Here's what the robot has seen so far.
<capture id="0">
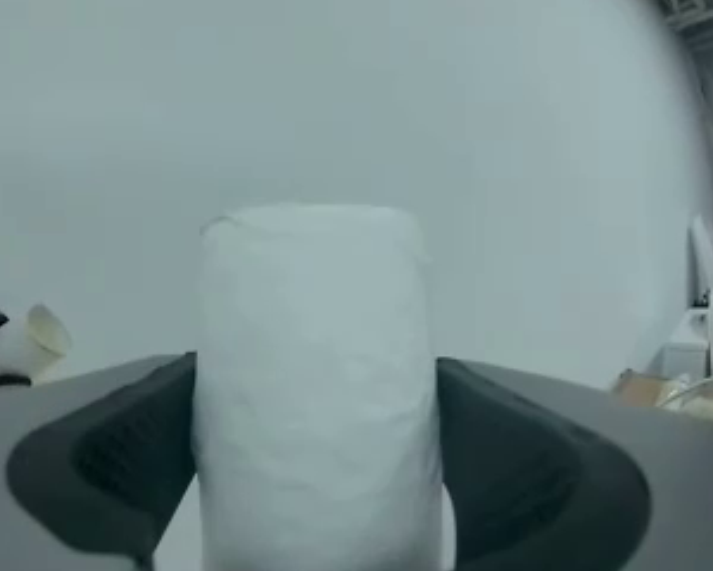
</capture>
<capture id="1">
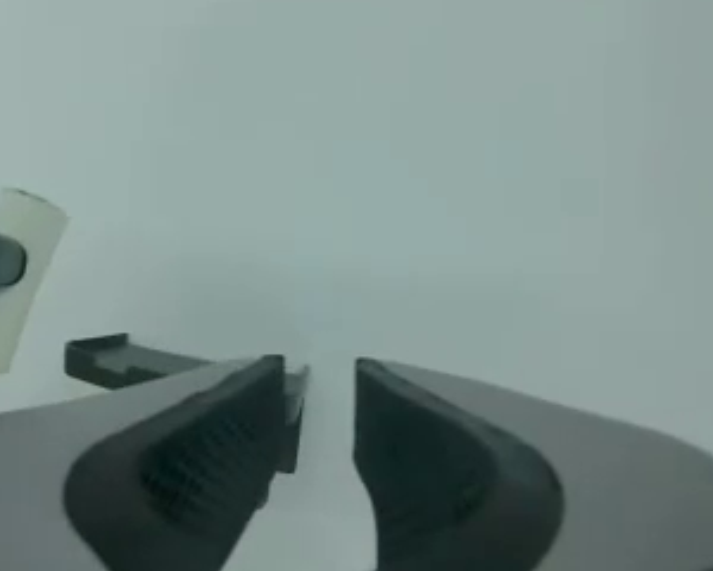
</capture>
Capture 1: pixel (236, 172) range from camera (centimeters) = 32.2
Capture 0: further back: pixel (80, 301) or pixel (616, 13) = pixel (616, 13)
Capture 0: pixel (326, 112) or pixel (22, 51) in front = pixel (22, 51)
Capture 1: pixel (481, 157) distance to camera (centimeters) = 33.5
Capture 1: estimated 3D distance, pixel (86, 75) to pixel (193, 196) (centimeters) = 23.5
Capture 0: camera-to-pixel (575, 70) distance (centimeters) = 81.1
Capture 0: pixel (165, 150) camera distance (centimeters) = 32.8
